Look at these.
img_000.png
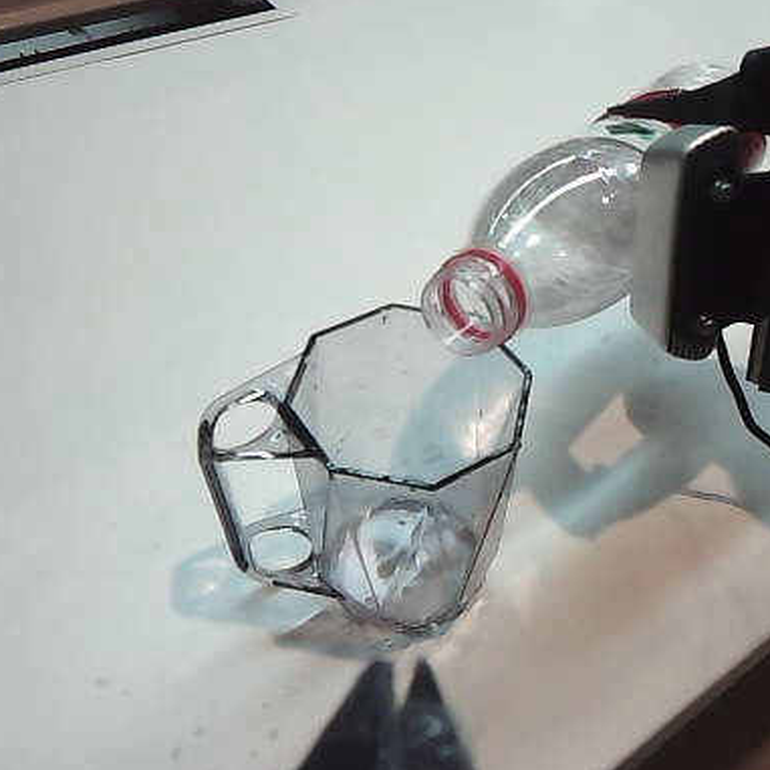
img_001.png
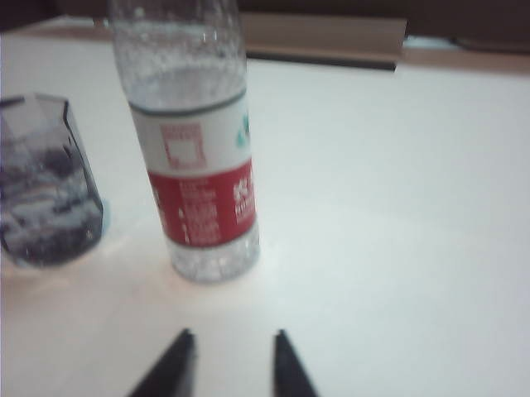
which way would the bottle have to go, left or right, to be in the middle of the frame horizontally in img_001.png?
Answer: Right.
